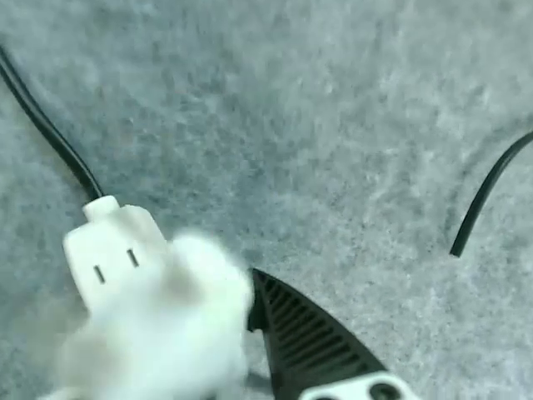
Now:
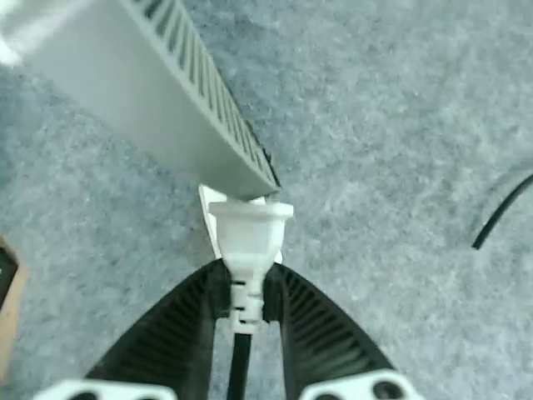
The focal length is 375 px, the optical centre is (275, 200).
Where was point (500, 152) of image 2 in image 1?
[467, 123]
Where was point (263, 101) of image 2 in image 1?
[147, 109]
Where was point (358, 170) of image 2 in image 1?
[287, 178]
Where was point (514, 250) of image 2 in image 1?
[506, 246]
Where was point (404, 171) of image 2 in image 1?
[346, 169]
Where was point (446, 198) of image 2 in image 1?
[407, 195]
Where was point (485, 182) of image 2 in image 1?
[453, 164]
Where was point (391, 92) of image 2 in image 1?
[314, 71]
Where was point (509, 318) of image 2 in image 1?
[515, 337]
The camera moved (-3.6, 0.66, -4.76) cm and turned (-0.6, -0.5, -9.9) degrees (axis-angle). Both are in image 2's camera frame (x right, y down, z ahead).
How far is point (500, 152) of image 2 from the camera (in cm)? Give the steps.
In image 1: (467, 123)
Lens distortion: small
Without the rotation = (467, 123) rotated by (0.6, 0.5, 9.9) degrees = (482, 153)
Parallax in x = 482 - 500 = -18 px
Pixels from centre = 482 - 275 = 207 px
Depth = (focal length * move right - pixels from centre * move ahead) / parallax = (375 * (-3.6) - 207 * (-4.76)) / (-18) = (-1350 - (-985.32)) / (-18) = -364.68 / (-18) = 20.3 cm
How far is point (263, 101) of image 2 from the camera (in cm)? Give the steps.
In image 1: (147, 109)
Lens distortion: small
Without the rotation = (147, 109) rotated by (0.6, 0.5, 9.9) degrees = (168, 85)
Parallax in x = 168 - 263 = -95 px
Pixels from centre = 168 - 275 = -107 px
Depth = (focal length * move right - pixels from centre * move ahead) / parallax = (375 * (-3.6) - (-107) * (-4.76)) / (-95) = (-1350 - 509.32) / (-95) = -1859.32 / (-95) = 19.6 cm
